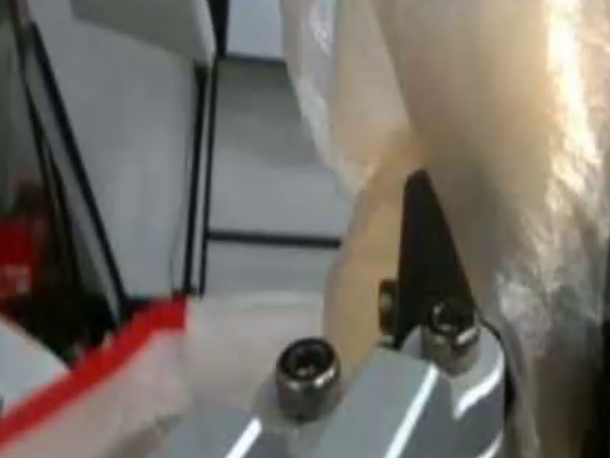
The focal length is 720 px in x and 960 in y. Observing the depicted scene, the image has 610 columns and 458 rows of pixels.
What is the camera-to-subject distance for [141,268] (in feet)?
10.143

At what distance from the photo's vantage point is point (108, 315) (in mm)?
2709

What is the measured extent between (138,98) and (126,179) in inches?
9.77

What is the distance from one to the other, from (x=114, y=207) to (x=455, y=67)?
299.9cm

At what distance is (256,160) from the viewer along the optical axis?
297.8 cm

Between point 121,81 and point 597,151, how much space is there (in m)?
2.918

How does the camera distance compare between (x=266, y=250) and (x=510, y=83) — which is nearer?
(x=510, y=83)

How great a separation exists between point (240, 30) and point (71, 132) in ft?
2.338

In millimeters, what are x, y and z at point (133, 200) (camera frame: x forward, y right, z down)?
(3024, -651, -94)

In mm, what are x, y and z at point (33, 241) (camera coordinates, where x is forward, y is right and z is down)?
(2660, -889, 22)

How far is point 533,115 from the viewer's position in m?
0.109

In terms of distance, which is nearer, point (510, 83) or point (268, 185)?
point (510, 83)

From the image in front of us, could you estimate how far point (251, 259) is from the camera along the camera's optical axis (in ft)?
10.047

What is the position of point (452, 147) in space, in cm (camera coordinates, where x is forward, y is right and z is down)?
(11.8, 2.5, -1.0)

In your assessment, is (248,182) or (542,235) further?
(248,182)

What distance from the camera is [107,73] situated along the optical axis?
9.485 feet

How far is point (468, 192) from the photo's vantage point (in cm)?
11.5

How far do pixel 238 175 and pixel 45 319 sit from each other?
2.611 feet

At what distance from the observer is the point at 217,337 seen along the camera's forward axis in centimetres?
25.0

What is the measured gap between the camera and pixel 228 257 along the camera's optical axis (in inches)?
119.92

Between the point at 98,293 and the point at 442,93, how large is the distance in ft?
9.527
